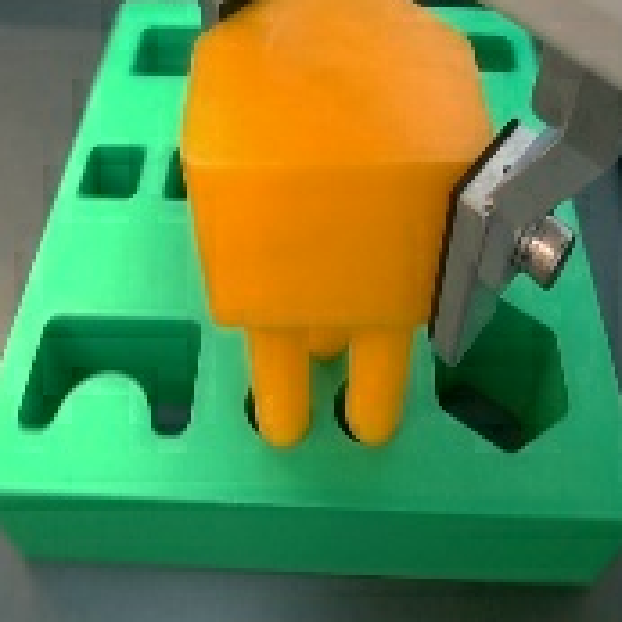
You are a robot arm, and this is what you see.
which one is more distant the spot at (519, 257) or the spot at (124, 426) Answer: the spot at (124, 426)
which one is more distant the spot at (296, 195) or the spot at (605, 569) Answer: the spot at (605, 569)
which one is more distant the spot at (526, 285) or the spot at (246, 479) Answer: the spot at (526, 285)
